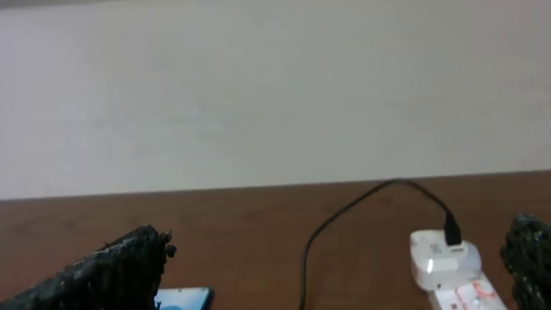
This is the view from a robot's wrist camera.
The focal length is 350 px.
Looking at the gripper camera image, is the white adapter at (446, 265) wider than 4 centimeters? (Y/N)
Y
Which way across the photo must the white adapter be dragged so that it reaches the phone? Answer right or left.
left
